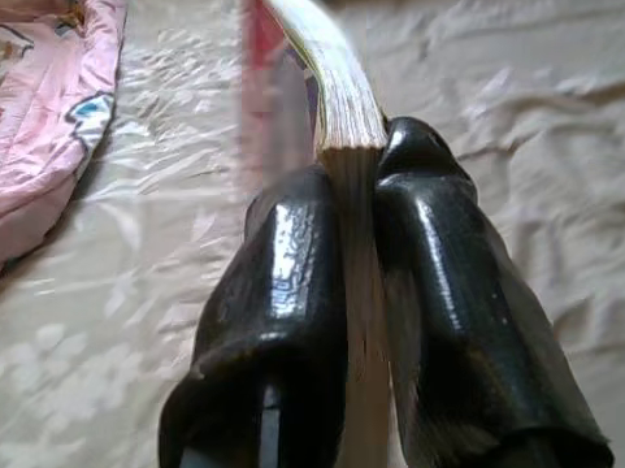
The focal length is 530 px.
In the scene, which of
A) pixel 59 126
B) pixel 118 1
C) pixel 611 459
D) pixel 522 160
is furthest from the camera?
pixel 118 1

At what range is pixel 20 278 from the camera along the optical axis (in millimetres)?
580

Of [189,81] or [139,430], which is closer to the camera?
[139,430]

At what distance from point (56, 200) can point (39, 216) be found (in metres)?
0.027

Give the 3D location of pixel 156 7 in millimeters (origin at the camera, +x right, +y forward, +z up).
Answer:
(-305, 1039, 443)

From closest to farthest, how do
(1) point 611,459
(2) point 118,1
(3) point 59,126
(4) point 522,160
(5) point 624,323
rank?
(1) point 611,459 → (5) point 624,323 → (4) point 522,160 → (3) point 59,126 → (2) point 118,1

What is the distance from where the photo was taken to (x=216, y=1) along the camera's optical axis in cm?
102.2

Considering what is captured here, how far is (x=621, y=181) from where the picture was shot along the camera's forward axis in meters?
0.541

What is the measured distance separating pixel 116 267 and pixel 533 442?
0.564 m

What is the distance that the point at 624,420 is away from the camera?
369 millimetres

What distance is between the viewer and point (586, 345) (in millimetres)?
417

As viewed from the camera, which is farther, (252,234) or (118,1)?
(118,1)

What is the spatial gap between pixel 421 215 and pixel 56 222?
25.56 inches

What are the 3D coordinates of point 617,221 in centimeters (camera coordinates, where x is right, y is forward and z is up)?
(30.9, 50.3, 1.3)

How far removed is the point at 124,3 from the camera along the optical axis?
3.427 feet

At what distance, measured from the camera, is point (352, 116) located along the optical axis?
8.8cm

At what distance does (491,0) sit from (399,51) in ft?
0.670

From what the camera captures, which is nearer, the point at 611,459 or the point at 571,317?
the point at 611,459

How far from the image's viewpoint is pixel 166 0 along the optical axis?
41.61 inches

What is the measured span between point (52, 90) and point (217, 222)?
0.424 metres

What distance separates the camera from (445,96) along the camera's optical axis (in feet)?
2.283

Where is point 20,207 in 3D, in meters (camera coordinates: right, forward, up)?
(-0.324, 0.590, 0.029)

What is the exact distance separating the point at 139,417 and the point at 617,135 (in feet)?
1.970
